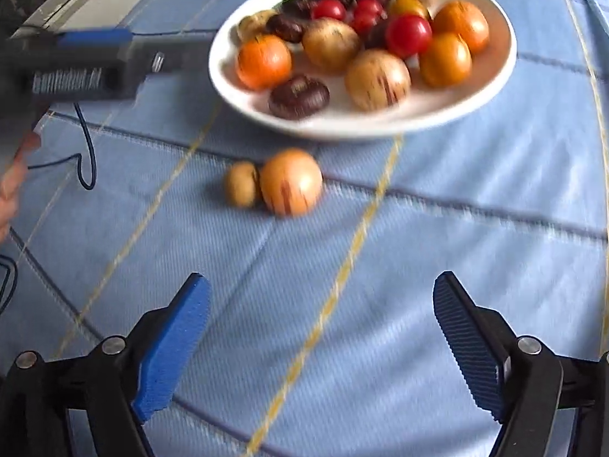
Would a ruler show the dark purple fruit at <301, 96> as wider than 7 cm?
No.
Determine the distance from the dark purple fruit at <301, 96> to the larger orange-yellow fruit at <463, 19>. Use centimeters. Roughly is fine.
Best guess: 14 cm.
